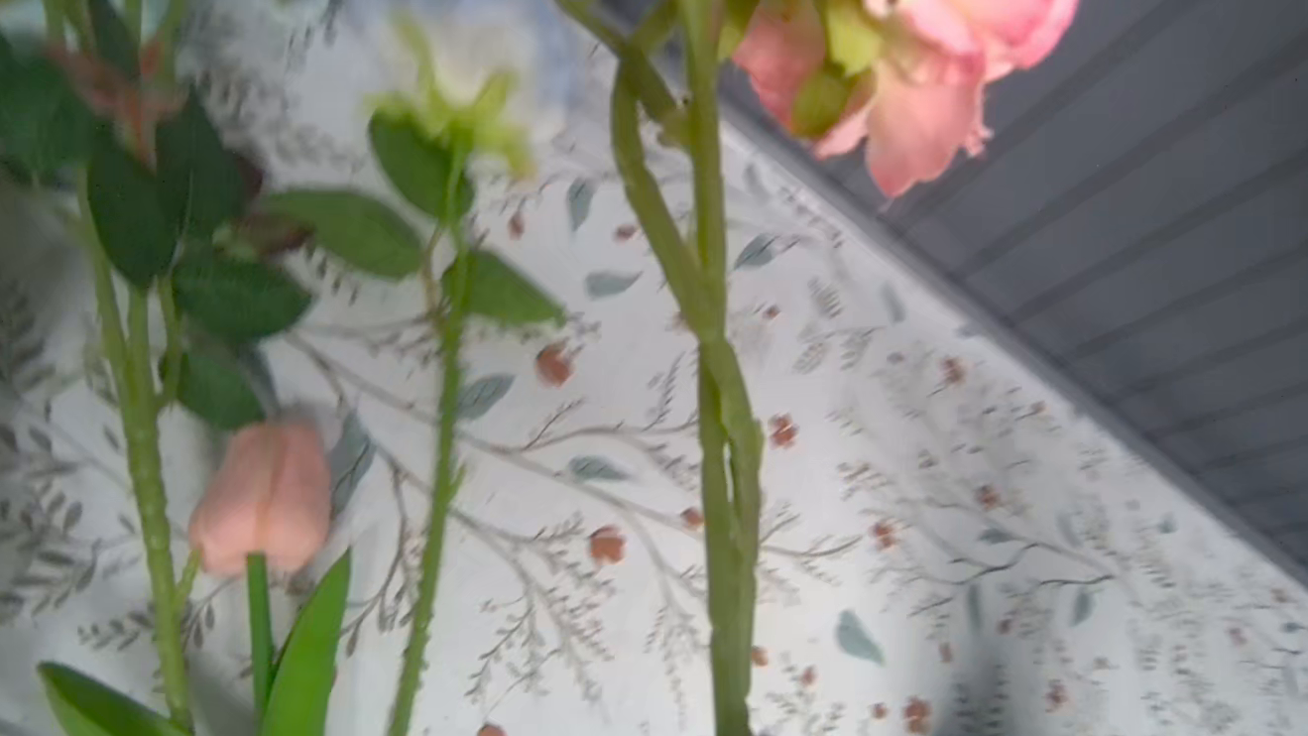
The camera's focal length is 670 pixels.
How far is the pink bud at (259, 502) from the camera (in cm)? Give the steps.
Actual size ≈ 3.6 cm
Edges: (259, 424), (259, 552)
Size in the image = 552 - 424 = 128 px
Distance = focal length × actual size / size in the image = 670 × 3.6 / 128 = 18.8 cm
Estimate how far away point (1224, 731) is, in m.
0.442
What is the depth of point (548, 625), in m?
0.248
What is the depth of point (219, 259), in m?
0.214
